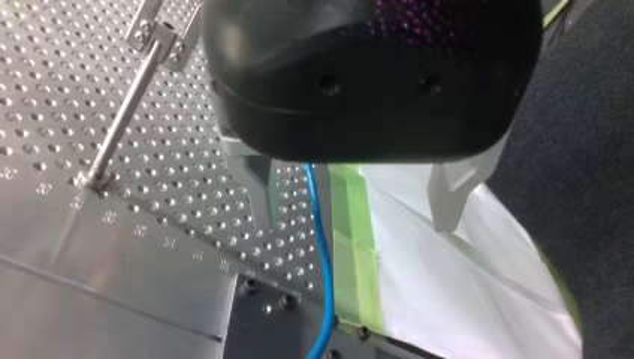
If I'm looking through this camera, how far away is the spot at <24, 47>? In camera coordinates, the spot at <24, 47> has a depth of 34.1cm.
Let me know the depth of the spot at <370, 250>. Looking through the camera, the spot at <370, 250> is about 43.7cm away.
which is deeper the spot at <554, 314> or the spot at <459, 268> Of the spot at <554, 314> and the spot at <459, 268>, the one sitting further away is the spot at <554, 314>.
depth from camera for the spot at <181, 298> The z-distance from the camera to the spot at <181, 298> is 27.9cm.
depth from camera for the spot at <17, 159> The camera sees the spot at <17, 159> at a depth of 27.5cm.
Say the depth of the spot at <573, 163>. From where the picture was taken, the spot at <573, 163> is about 73.0cm away.
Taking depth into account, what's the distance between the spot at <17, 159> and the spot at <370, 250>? Straight-line distance, the spot at <17, 159> to the spot at <370, 250>: 29.2cm.
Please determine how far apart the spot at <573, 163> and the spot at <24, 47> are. distance from the spot at <573, 163> to the spot at <24, 47> is roughly 73.9cm
